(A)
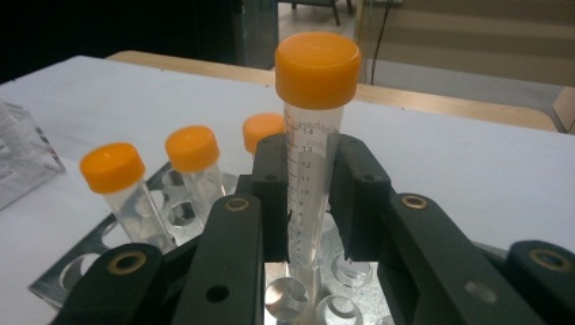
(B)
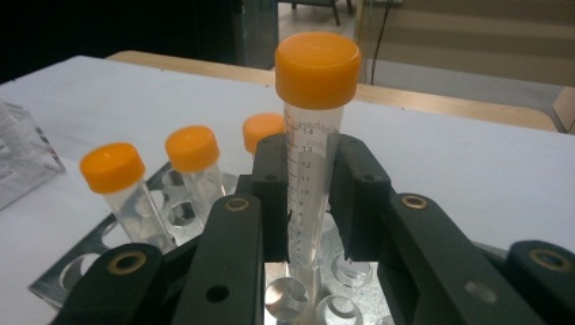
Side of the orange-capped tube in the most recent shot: left.
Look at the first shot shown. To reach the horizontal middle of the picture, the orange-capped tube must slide right.
